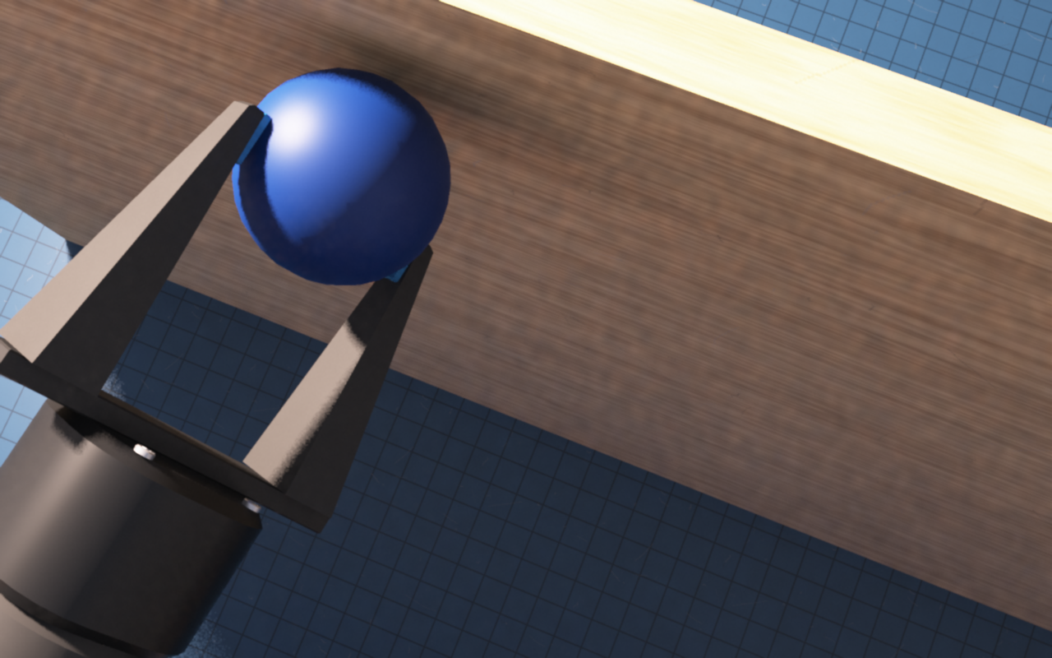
Where along the depth axis is the ball @ (343, 178), counting from the camera? Roughly is fine.
Answer:
The distance between the lens and the ball @ (343, 178) is 0.29 m.
Which is closer: the spot at pixel (206, 637), the spot at pixel (438, 158)?
Answer:
Measured from the camera, the closer of the spot at pixel (206, 637) and the spot at pixel (438, 158) is the spot at pixel (438, 158).
What's the z-distance of the spot at pixel (309, 382) from the camera? Roughly is fine.
Answer:
The spot at pixel (309, 382) is at a depth of 0.34 m.
What's the straight distance from the spot at pixel (438, 158) over to the ball @ (343, 178)? Roughly is fine.
Answer:
As the crow flies, the spot at pixel (438, 158) to the ball @ (343, 178) is 0.03 m.
Please tell me the depth of the spot at pixel (9, 391) as seen from the camera. Roughly is fine.
Answer:
The z-distance from the camera to the spot at pixel (9, 391) is 1.11 m.
